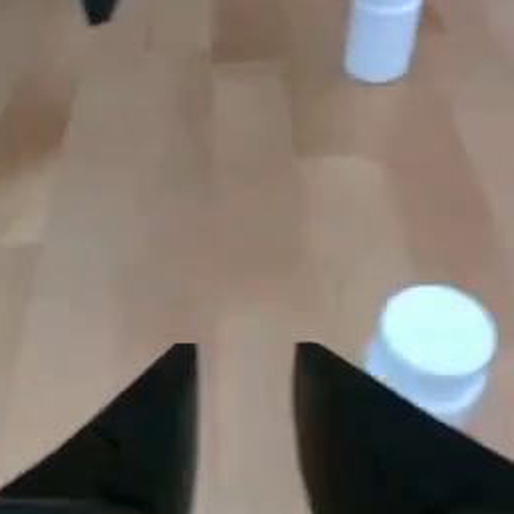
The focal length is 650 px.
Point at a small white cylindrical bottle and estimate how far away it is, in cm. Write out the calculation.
Pixel: (384, 10)
Edge pixels: (351, 9), (418, 20)
Span in the image = sqrt((418 - 351)^2 + (20 - 9)^2) = 68 px
Real span: about 3.9 cm
Distance from the camera = focal length * real span / span in the image = 650 * 3.9 / 68 = 37.3 cm
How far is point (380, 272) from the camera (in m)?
0.31
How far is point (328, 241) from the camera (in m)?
0.32
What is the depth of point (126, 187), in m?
0.36
